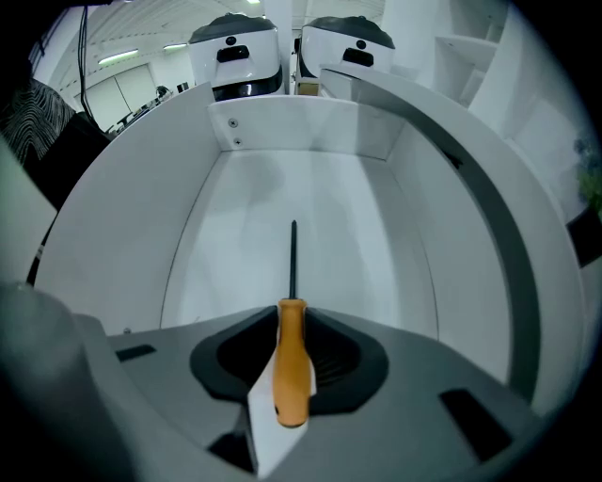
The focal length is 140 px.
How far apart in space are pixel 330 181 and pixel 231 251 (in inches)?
5.99

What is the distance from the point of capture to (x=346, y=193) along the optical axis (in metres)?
0.17

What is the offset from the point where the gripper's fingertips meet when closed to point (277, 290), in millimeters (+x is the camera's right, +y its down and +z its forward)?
(-8, -8, 18)

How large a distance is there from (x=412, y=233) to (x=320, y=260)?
0.13 m

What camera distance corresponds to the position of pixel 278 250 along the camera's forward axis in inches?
5.49

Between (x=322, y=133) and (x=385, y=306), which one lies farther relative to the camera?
(x=322, y=133)

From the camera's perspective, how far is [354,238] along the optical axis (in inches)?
5.81

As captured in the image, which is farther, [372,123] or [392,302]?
[372,123]

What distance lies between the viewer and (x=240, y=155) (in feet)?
0.65

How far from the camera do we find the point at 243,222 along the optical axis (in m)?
0.15

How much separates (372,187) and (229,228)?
196 mm

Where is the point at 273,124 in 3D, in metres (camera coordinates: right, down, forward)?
(-0.030, -0.168, 0.170)

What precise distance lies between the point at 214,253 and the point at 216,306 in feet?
0.17

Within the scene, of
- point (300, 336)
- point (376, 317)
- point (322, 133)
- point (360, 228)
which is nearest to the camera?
point (300, 336)

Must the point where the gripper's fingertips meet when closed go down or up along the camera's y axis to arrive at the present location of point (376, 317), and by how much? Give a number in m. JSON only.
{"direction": "down", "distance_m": 0.022}

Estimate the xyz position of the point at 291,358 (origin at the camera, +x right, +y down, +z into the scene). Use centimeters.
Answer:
(-0.2, 8.9, 8.9)

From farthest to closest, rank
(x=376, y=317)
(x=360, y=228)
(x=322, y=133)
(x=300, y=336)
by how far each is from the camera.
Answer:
1. (x=322, y=133)
2. (x=360, y=228)
3. (x=376, y=317)
4. (x=300, y=336)

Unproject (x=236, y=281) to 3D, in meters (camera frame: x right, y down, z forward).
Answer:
(-0.054, 0.038, 0.125)

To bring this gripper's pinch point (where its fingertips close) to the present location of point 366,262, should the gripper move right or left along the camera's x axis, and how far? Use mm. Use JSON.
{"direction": "right", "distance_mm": 83}

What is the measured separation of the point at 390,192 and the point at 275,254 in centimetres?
18.3

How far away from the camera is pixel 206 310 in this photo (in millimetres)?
113

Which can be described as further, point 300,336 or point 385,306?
point 385,306

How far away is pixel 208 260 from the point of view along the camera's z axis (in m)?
0.13

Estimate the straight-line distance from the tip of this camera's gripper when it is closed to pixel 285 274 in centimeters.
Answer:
3.2

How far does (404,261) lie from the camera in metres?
0.13

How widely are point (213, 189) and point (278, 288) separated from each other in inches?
6.07

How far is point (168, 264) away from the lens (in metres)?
0.12
